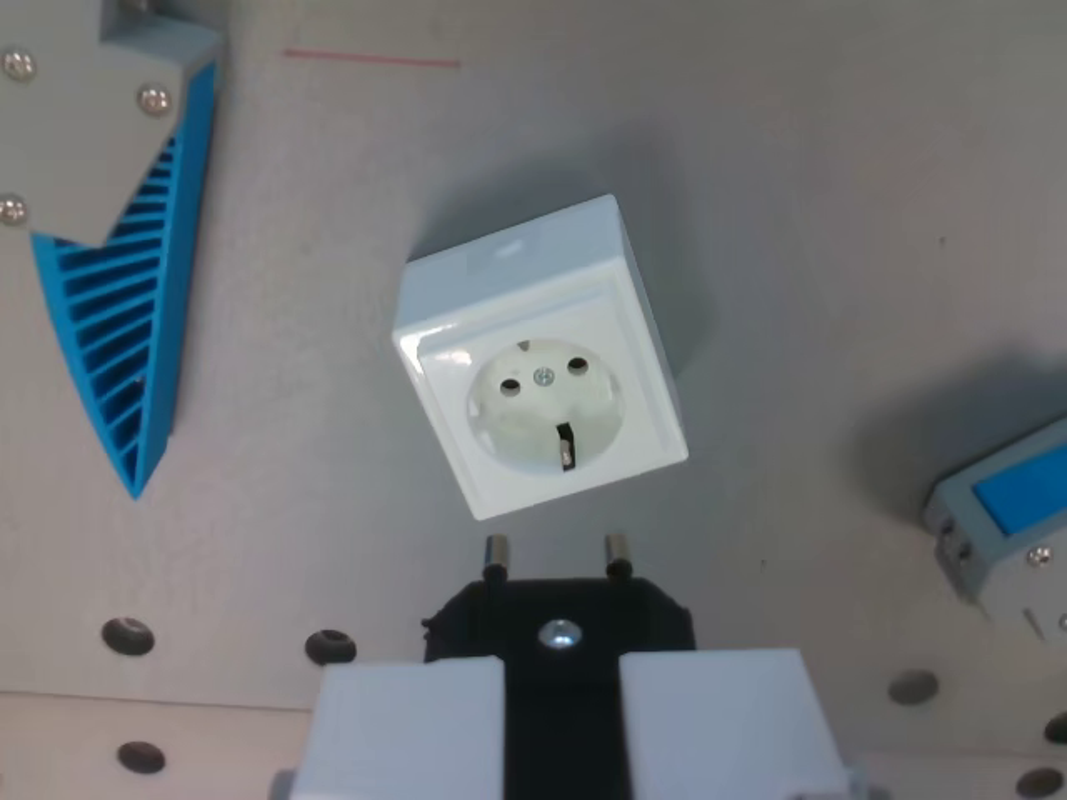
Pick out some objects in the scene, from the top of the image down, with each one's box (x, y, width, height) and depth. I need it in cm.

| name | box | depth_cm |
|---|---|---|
| white power socket | [393, 195, 296, 325] | 26.2 |
| gray blue device | [924, 418, 143, 227] | 30.0 |

